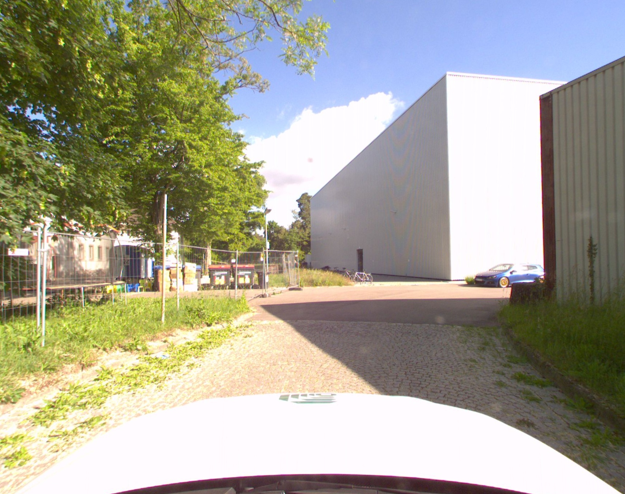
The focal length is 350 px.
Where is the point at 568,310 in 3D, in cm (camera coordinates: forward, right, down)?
(616, 438, 108)

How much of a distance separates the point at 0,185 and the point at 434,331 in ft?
24.4

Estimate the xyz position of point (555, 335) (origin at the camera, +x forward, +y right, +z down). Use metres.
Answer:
(5.57, 3.77, 1.37)

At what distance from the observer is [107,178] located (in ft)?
20.7

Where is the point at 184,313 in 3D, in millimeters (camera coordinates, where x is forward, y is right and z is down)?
(8141, -3012, 1540)

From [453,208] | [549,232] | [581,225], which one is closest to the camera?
[581,225]

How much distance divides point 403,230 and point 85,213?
27.6 meters

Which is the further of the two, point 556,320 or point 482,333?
point 482,333

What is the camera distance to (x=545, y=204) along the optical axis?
9450 millimetres

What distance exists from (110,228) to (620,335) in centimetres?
895

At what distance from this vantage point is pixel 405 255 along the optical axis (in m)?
31.5

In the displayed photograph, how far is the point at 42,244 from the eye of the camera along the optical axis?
4989 millimetres

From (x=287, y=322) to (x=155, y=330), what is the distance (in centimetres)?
305

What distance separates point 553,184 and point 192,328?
31.2ft

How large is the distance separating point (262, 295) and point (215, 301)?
5441mm

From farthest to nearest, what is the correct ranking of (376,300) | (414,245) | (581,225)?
1. (414,245)
2. (376,300)
3. (581,225)

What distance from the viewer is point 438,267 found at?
26323 mm

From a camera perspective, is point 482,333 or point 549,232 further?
point 549,232

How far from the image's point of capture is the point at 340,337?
6.98 metres

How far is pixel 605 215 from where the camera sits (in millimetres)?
7894

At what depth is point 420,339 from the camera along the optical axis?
6.74 metres

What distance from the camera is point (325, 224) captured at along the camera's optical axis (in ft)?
200

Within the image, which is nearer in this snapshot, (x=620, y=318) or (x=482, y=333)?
(x=620, y=318)
